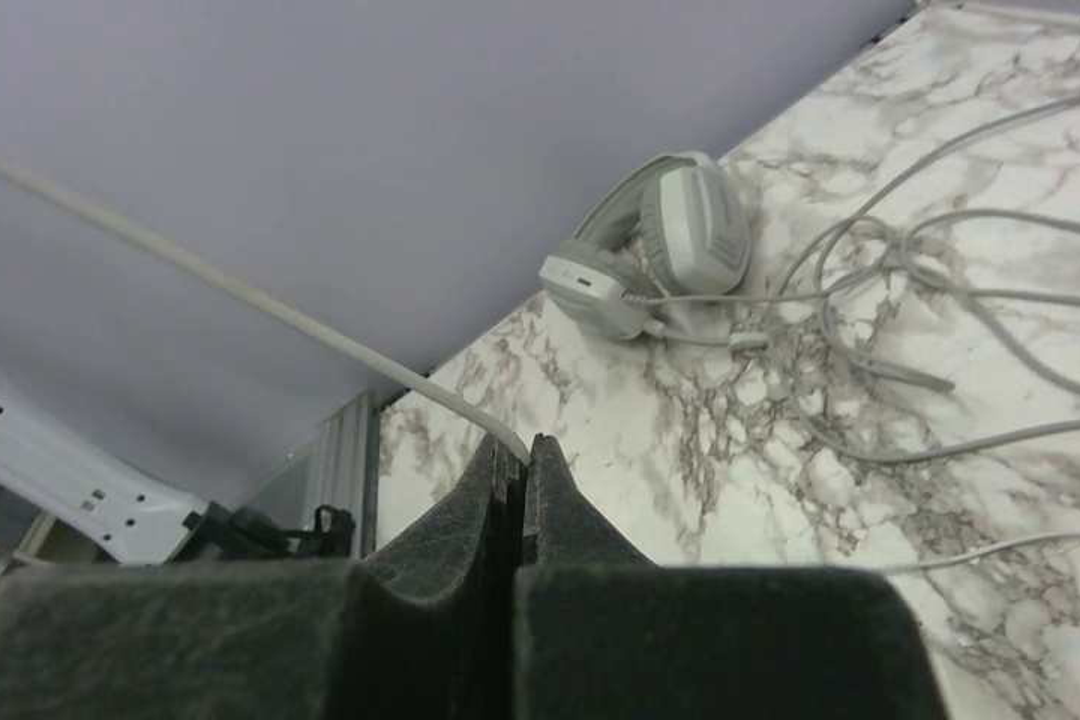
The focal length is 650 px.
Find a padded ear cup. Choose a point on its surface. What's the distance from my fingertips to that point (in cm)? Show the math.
Where the fingertips would meet: pixel (528, 447), depth ≈ 14.9 cm
Padded ear cup: pixel (576, 251), depth ≈ 51.9 cm
Ahead = object depth − fingertip depth = 51.9 − 14.9 = 37.0 cm
Right of the fingertips ≈ 2.5 cm
Down from the fingertips ≈ -10.9 cm
Total distance = √(ahead² + right² + down²) = √(37.0² + 2.5² + (-10.9)²) = 38.7 cm
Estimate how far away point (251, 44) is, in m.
0.581
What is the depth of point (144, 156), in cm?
61.5
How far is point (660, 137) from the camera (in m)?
0.699
